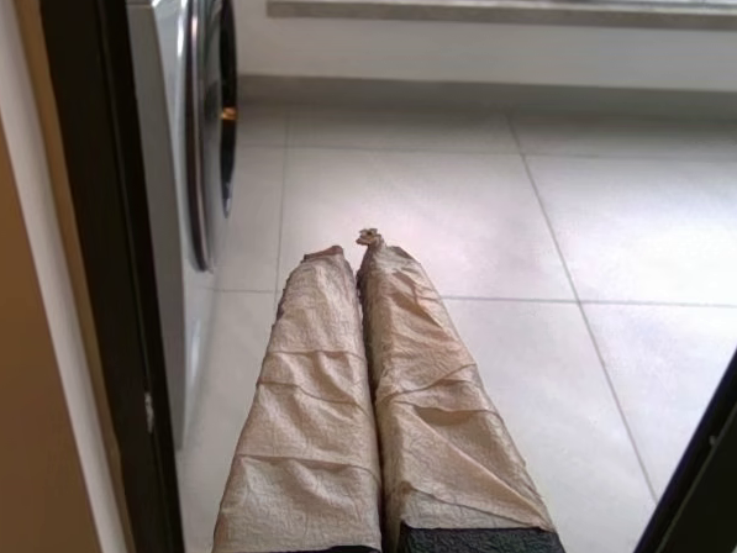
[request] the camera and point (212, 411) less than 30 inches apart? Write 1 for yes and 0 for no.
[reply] 0
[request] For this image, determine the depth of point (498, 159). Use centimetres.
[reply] about 209.5 centimetres
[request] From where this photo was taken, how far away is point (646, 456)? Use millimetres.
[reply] about 1391 millimetres
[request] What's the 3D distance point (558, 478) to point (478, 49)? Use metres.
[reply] about 1.348 metres
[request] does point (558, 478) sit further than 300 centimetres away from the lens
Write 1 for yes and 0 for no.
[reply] 0
